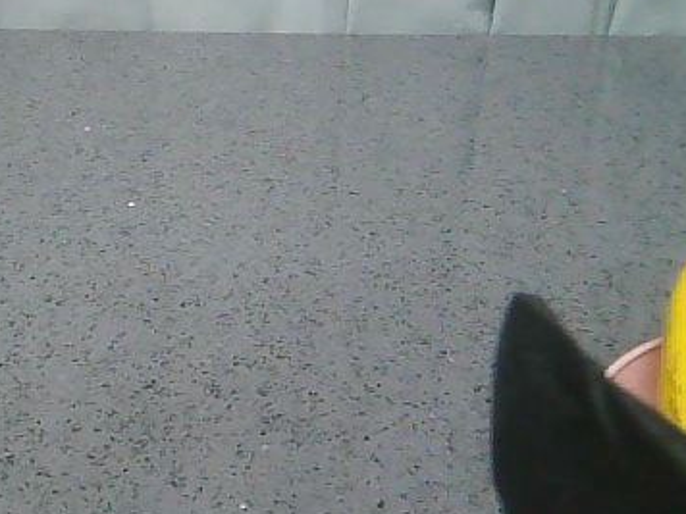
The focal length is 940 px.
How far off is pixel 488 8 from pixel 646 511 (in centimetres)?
71.7

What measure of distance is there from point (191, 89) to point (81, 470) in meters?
0.361

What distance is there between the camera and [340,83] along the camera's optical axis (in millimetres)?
680

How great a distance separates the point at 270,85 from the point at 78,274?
26.0 cm

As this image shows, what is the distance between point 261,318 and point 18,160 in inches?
8.42

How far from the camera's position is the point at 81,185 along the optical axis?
0.537m

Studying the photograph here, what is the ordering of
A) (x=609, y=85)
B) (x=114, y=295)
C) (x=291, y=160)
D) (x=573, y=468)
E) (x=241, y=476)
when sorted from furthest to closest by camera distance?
(x=609, y=85)
(x=291, y=160)
(x=114, y=295)
(x=241, y=476)
(x=573, y=468)

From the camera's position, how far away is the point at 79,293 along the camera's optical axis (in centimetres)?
44.9

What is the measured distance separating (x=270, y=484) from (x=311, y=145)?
280 mm

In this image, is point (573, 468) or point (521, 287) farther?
point (521, 287)

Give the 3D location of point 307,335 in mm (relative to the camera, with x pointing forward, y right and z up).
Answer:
(434, -16, -36)

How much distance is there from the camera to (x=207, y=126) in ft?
2.000

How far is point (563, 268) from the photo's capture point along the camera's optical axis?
0.494 metres

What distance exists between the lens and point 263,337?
0.431 m

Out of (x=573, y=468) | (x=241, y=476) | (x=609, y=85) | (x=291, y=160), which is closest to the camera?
(x=573, y=468)

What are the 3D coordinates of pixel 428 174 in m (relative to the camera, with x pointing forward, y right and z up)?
(0.570, 0.051, 0.050)

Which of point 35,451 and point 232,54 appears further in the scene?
point 232,54

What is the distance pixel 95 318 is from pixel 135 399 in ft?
0.197

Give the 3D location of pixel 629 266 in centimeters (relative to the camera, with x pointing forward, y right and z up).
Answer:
(49.9, 14.3, -0.4)

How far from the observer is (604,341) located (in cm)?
44.6

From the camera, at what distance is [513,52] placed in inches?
29.14

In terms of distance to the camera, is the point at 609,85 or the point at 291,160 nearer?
the point at 291,160

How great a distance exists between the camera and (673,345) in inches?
14.70
